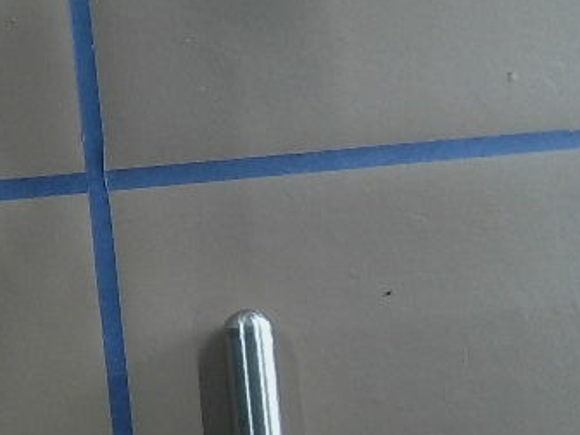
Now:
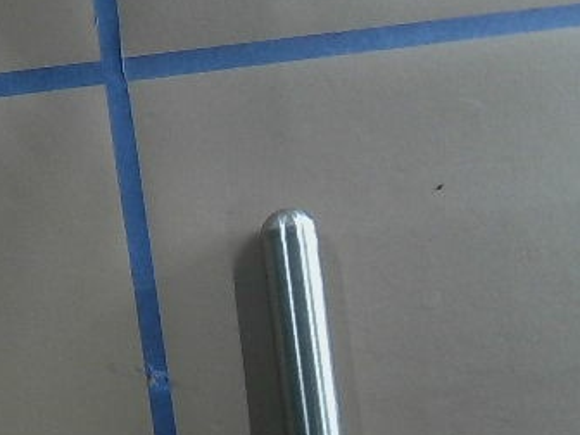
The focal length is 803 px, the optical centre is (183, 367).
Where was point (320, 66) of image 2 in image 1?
[281, 183]
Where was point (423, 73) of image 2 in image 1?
[375, 191]
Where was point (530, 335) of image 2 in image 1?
[470, 431]
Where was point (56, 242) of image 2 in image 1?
[38, 331]
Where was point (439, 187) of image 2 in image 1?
[388, 293]
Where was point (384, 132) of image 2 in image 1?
[338, 242]
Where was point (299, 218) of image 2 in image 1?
[257, 319]
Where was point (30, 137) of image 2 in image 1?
[19, 237]
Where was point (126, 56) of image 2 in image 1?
[108, 169]
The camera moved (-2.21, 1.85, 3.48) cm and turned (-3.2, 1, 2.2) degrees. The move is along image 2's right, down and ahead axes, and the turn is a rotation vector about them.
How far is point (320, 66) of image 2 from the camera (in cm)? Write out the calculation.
Same point in image 1: (281, 183)
Lens distortion: small
With the camera's turn undone = (281, 183) rotated by (3.2, -1, -2.2) degrees = (260, 132)
Shift in y = 132 − 66 = 66 px
Pixels from centre = 132 − 367 = -235 px
Depth = (focal length × move down − pixels from centre × move ahead) ÷ shift = (803 × 1.85 − (-235) × 3.48) ÷ 66 = (1485.55 − (-817.8)) ÷ 66 = 2303.35 ÷ 66 = 34.9 cm
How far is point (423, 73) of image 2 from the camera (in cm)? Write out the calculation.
Same point in image 1: (375, 191)
Lens distortion: small
With the camera's turn undone = (375, 191) rotated by (3.2, -1, -2.2) degrees = (355, 137)
Shift in x = 355 − 423 = -68 px
Pixels from centre = 355 − 183 = 172 px
Depth = (focal length × move right − pixels from centre × move ahead) ÷ shift = (803 × (-2.21) − 172 × 3.48) ÷ (-68) = (-1774.63 − 598.56) ÷ (-68) = -2373.19 ÷ (-68) = 34.9 cm
